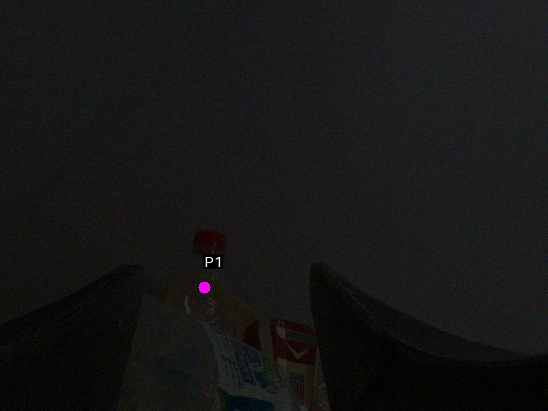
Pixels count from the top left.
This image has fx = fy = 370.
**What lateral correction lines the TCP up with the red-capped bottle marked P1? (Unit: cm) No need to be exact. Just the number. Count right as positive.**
-3

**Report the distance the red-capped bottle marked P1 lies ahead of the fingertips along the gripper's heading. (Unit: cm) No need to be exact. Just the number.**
10

